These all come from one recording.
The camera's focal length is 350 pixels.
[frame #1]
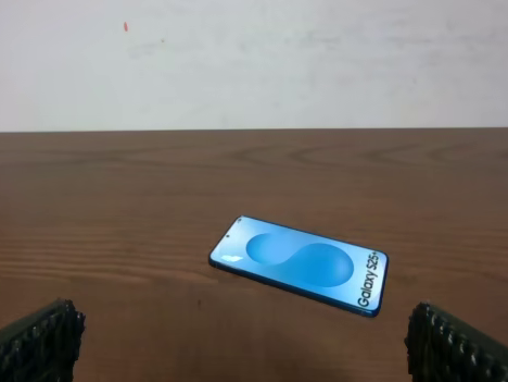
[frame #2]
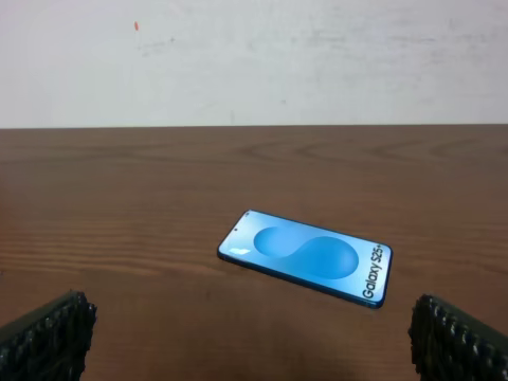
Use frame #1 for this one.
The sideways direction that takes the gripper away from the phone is left.
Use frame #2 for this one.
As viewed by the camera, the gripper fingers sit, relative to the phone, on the left.
